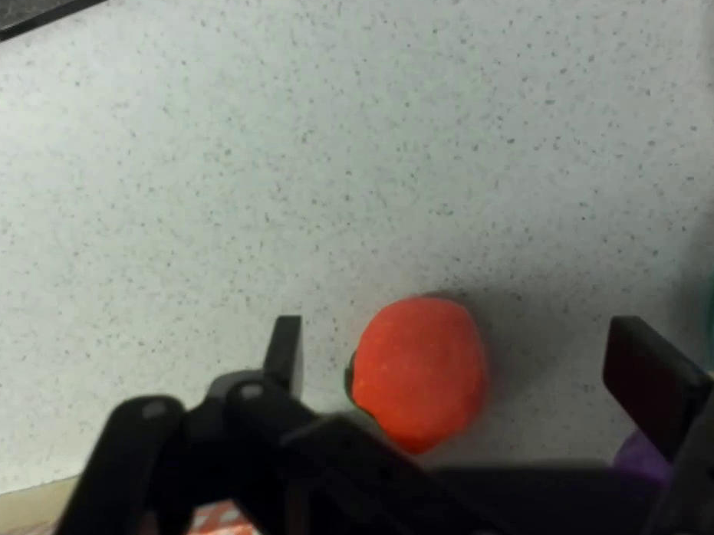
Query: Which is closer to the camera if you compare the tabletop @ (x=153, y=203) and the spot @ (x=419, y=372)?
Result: The spot @ (x=419, y=372).
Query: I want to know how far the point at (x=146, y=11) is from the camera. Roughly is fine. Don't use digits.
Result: Nine inches.
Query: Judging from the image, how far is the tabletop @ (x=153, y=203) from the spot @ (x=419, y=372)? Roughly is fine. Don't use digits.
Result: Five inches.
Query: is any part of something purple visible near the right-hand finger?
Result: Yes, a bit of something purple shows beside it.
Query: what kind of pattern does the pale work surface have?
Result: It's covered in small dark speckles.
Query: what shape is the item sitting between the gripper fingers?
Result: roughly round
